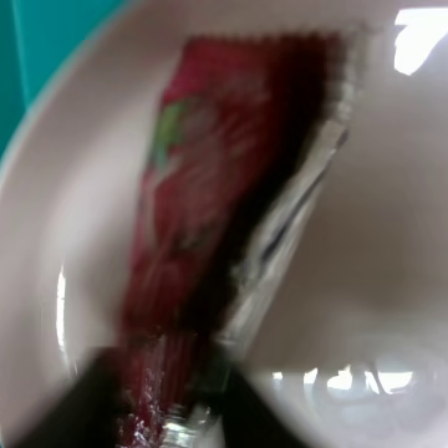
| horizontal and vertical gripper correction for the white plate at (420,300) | 5 centimeters right and 2 centimeters up |
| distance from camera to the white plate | 8 centimeters |
